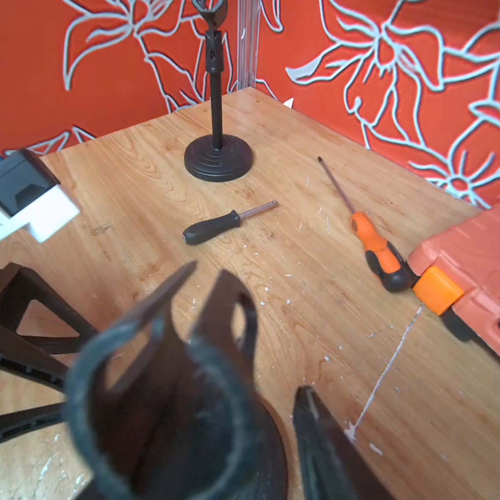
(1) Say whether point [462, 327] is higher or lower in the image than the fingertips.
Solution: Higher.
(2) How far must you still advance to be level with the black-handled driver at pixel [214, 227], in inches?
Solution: 10.6in.
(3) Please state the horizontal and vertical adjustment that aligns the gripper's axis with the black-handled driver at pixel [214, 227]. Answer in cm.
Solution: 2.8cm to the left / 5.6cm down.
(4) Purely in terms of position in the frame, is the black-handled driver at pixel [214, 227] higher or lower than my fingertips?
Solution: Higher.
